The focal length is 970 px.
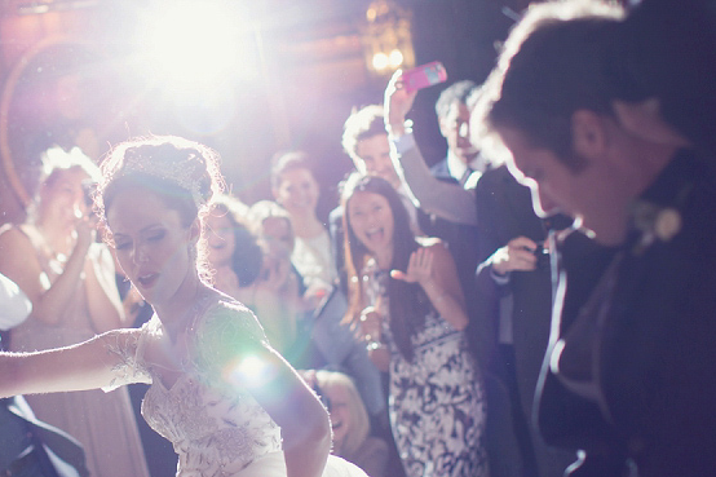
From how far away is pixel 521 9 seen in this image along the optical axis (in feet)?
20.9

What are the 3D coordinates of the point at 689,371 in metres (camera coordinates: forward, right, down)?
(1.00, 0.33, 0.13)

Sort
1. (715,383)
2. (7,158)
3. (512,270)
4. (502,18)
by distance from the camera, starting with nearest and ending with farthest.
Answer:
(715,383) → (512,270) → (7,158) → (502,18)

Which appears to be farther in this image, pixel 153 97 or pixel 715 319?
pixel 153 97

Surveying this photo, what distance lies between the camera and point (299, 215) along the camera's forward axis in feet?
15.4

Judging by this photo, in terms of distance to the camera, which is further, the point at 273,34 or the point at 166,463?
the point at 273,34

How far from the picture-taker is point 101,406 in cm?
340

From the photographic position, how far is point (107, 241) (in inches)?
79.9

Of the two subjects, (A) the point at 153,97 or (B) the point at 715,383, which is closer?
(B) the point at 715,383

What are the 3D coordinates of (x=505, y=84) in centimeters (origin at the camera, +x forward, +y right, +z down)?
(109, 16, -17)

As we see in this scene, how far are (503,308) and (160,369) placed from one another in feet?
5.14

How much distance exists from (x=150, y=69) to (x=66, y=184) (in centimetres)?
254

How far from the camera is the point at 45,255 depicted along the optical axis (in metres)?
3.49

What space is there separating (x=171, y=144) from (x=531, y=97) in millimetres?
1080

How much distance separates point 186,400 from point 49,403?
162cm

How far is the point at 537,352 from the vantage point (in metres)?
3.20

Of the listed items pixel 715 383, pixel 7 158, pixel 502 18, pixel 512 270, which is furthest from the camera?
pixel 502 18

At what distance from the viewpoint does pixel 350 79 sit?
263 inches

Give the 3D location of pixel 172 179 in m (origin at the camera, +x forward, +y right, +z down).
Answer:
(1.95, -0.38, -0.12)

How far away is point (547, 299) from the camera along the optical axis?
3.20 m

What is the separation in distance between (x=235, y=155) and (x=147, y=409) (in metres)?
4.41

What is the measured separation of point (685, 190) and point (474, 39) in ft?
18.7

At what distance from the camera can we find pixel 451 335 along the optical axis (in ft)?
10.8
